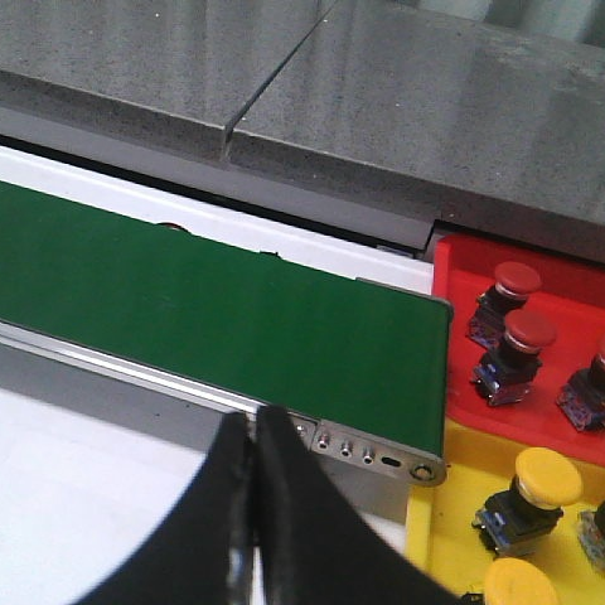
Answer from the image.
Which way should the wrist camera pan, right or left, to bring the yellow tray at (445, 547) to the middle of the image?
right
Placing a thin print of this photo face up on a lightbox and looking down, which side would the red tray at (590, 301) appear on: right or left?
right
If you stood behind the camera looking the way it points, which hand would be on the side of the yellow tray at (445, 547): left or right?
right
